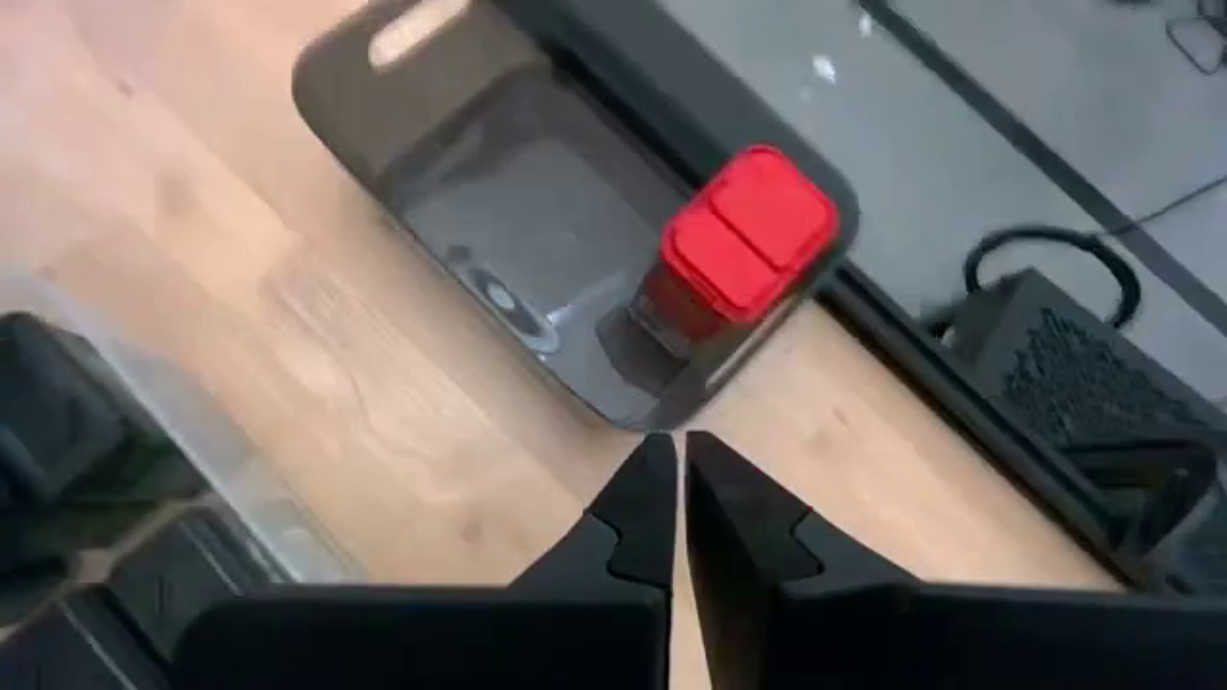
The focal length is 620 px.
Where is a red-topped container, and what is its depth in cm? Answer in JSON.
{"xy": [756, 229], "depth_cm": 23.5}
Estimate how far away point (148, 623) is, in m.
0.176
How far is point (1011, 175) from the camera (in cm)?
142.9
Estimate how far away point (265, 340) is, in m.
0.280
